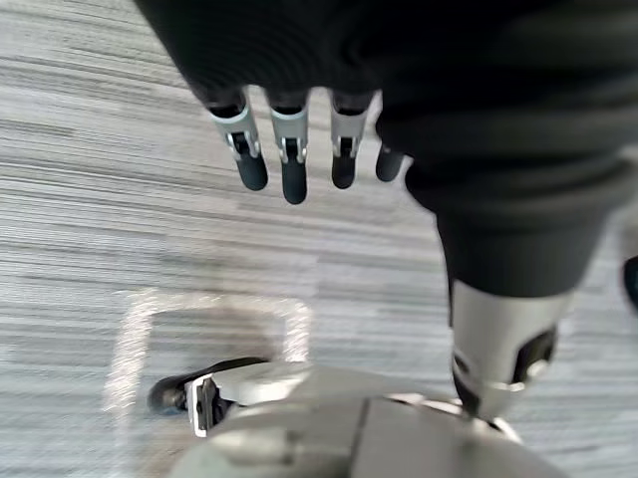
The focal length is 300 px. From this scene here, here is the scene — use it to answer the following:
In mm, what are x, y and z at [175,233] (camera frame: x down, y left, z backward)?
(-26, 279, -553)

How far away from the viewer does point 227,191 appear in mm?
591

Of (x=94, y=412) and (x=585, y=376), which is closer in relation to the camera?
(x=94, y=412)

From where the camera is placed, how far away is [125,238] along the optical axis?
1.743 feet

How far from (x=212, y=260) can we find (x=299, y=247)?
165 millimetres

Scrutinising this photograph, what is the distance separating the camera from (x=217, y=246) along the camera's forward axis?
565 millimetres

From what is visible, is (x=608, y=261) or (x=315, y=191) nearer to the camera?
(x=315, y=191)

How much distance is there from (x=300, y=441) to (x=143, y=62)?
0.756 metres

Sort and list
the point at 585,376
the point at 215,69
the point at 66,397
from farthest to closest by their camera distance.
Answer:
the point at 585,376
the point at 66,397
the point at 215,69

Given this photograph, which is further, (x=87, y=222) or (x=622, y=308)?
(x=622, y=308)

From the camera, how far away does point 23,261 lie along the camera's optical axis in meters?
0.489

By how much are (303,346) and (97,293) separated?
0.364 meters

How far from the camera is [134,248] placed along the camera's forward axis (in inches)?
20.94

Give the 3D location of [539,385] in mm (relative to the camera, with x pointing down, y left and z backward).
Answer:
(309, -474, -672)

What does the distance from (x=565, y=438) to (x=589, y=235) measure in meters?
0.882

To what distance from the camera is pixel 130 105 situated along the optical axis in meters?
0.582

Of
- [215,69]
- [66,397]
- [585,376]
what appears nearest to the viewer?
[215,69]

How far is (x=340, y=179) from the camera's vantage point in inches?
7.44

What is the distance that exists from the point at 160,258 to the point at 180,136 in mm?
243

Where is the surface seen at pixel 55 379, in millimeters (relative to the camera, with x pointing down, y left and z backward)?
(208, 428, -469)

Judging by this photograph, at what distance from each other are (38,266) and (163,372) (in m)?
0.270

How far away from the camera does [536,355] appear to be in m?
0.067

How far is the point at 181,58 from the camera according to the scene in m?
0.067
